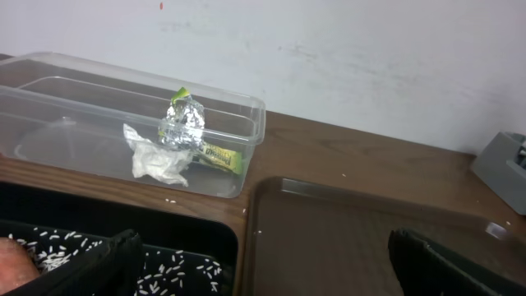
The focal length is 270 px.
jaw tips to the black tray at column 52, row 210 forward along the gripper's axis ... 5.0 inches
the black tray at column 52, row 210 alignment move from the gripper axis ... 7.9 inches left, then 3.6 inches down
